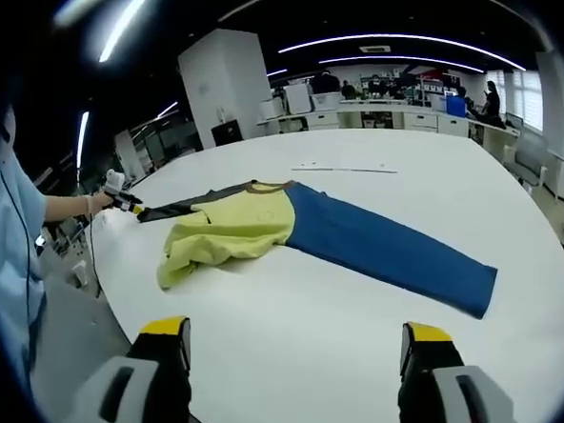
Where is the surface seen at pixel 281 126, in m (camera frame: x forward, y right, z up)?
(3.260, -0.022, 1.480)

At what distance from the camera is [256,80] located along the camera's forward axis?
109.93 inches

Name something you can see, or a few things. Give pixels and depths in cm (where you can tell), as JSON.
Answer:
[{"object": "dark grey sleeve", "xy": [181, 205], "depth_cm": 53.4}, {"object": "light blue sleeve", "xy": [34, 206]}, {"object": "white table", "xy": [359, 337], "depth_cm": 15.6}, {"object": "thin strip", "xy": [343, 169], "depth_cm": 51.1}]

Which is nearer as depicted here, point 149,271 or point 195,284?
point 195,284

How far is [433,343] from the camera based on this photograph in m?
0.059

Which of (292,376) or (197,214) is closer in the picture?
(292,376)

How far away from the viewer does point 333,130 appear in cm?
101.8

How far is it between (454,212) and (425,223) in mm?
80

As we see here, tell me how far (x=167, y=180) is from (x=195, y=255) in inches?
36.72

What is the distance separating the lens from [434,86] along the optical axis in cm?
363.3

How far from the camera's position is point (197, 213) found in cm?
40.8

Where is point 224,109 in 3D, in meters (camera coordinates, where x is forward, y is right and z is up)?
(2.618, -0.861, 1.528)

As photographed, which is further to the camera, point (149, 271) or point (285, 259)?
point (149, 271)

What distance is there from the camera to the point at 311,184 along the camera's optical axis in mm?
474

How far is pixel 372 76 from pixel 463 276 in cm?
627.7

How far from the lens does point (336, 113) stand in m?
2.089

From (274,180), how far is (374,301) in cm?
42.0

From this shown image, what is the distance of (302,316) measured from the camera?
195 mm
